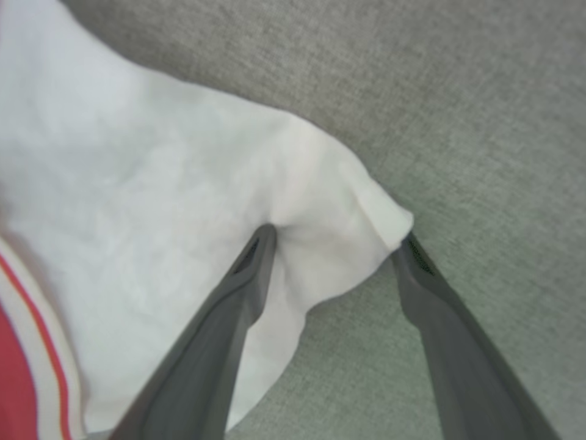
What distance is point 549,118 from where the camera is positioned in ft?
0.23

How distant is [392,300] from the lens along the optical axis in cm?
9.5

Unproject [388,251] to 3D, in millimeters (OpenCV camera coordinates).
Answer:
(29, 10, 89)

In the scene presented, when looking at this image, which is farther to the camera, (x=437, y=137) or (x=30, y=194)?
(x=30, y=194)

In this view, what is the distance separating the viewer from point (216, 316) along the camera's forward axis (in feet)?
0.24

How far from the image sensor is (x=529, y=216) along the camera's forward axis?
3.15 inches

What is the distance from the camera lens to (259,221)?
3.68 inches

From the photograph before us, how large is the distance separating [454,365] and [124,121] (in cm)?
9.9

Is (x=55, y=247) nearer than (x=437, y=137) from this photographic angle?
No

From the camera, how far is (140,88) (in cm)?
8.0

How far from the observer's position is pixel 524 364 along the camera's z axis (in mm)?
99

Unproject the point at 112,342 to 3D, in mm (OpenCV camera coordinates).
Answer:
(-65, 44, 113)

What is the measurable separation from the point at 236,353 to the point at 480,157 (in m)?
0.08

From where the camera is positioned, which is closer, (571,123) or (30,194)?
(571,123)

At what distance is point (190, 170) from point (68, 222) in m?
0.04

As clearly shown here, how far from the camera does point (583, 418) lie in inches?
4.16

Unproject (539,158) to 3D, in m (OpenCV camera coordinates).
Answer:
(0.069, -0.017, 0.074)

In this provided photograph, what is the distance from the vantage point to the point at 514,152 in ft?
0.24

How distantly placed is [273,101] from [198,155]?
1.04 inches

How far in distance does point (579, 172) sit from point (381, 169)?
0.06 meters
